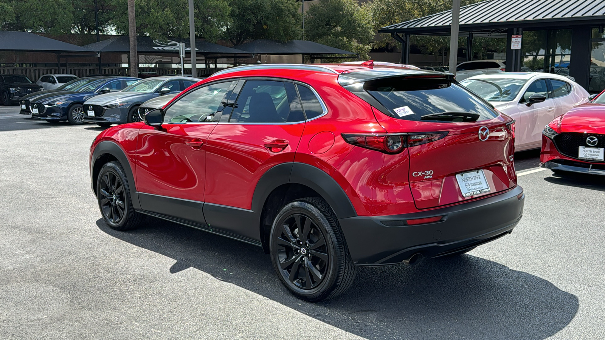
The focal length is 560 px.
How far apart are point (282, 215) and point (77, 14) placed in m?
36.1

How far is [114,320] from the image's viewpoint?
12.4 ft

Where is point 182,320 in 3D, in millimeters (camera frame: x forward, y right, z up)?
(3762, -808, -1014)

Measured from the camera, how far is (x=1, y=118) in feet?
65.5

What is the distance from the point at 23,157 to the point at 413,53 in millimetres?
50491

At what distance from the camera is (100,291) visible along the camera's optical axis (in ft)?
14.0

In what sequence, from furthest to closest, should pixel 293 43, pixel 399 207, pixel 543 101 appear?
pixel 293 43, pixel 543 101, pixel 399 207

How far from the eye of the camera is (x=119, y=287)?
4.33 metres

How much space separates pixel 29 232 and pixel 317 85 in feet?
11.8

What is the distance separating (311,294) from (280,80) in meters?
1.68

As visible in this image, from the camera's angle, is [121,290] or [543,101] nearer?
[121,290]

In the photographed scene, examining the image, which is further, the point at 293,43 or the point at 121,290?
the point at 293,43

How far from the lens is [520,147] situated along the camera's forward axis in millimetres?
9734

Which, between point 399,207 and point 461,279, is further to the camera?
point 461,279

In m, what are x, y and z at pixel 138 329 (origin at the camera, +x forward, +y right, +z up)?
(3.63, -1.06, -1.04)

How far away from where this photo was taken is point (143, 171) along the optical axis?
17.7 feet

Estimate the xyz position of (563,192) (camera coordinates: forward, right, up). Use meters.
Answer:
(7.61, 3.55, -0.31)

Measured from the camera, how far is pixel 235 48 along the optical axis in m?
35.7

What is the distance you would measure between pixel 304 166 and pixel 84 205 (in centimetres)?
413

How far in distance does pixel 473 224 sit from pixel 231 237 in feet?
6.33

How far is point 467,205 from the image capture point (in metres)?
3.86

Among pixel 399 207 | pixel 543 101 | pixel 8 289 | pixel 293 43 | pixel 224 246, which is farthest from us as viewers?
pixel 293 43

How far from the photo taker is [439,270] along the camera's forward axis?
15.6 feet
